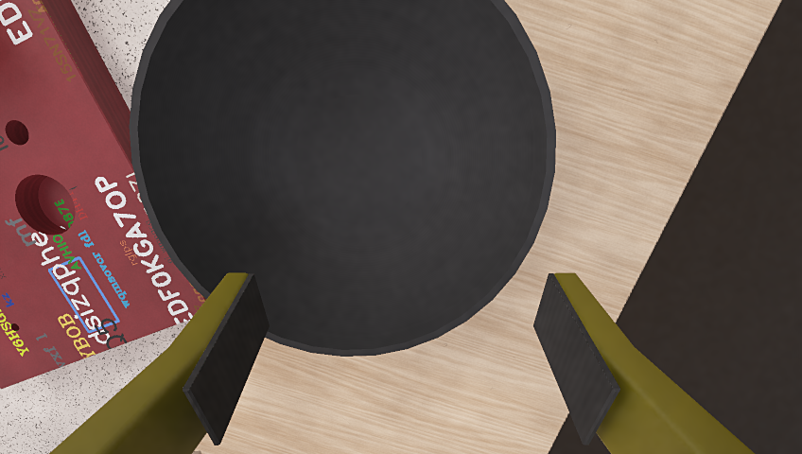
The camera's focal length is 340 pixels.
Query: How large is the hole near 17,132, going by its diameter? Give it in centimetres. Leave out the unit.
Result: 1.1
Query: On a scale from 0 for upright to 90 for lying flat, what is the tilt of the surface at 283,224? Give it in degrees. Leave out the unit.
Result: 56
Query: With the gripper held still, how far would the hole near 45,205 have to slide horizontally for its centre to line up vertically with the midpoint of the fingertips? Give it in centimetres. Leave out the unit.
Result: 16.8
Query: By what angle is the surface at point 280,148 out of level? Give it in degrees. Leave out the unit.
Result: 5
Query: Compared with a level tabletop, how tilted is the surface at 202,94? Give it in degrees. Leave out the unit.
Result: 55
